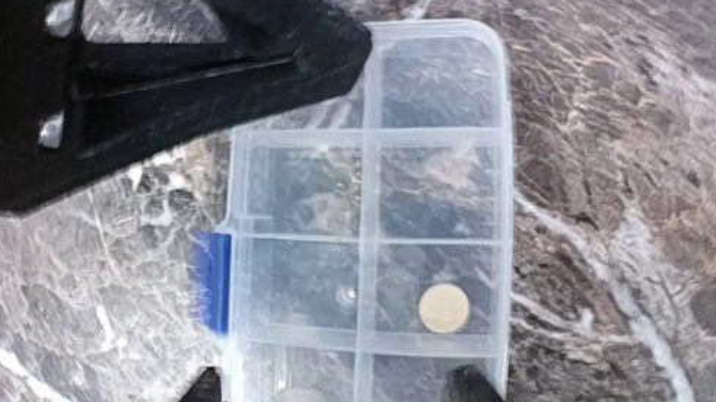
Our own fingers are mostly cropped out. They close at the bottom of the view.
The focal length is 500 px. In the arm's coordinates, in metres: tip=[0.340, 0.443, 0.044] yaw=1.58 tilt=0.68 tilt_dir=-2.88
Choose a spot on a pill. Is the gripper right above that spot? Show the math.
Pill: pixel (444, 305)
Spot straight below the gripper: (363, 360)
Offset right in the image ≈ 0.020 m
Offset up in the image ≈ 0.016 m
Image right, in the arm's axes = (cos(yaw), sin(yaw)) = (cos(1.58), sin(1.58)) = (-0.009, 1.000)
Image up, in the arm's axes = (-sin(yaw), cos(yaw)) = (-1.000, -0.009)
Move = offset right * image right + offset up * image up = 0.020 * (-0.009, 1.000) + 0.016 * (-1.000, -0.009) = (-0.016, 0.020) m
Goal = tip + move = (0.340, 0.443) + (-0.016, 0.020) = (0.324, 0.463) m
Distance to move = sqrt((-0.016)^2 + 0.020^2) = 0.026 m
Lined up (within 0.02 m)? 0.026 >= 0.02, so no
